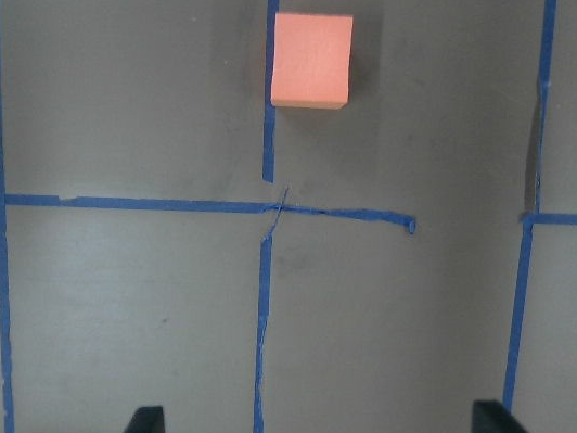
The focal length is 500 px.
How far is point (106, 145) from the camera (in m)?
0.45
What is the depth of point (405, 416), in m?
0.49
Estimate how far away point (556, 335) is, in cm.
47.5
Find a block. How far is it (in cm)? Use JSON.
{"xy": [312, 41], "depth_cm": 38.1}
